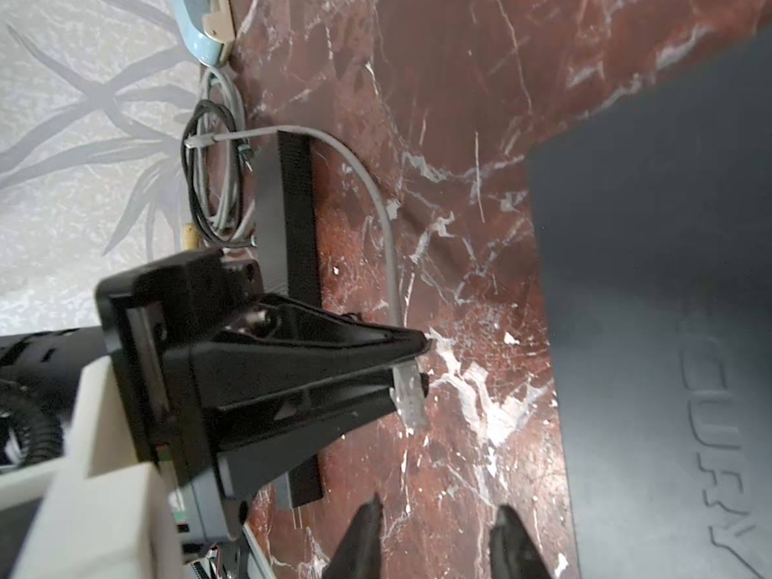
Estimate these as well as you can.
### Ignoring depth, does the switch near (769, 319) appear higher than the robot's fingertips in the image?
Yes.

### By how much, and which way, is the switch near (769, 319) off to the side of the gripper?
Probably 8.7 centimeters to the right.

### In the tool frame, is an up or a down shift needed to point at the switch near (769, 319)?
Go up.

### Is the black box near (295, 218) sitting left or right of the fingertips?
My answer: left.

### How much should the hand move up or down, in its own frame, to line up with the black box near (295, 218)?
Move the gripper 3.5 centimeters down.

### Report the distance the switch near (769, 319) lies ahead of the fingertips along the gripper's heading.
The switch near (769, 319): 3.2 centimeters.

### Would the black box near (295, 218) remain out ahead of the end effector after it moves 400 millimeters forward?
No.

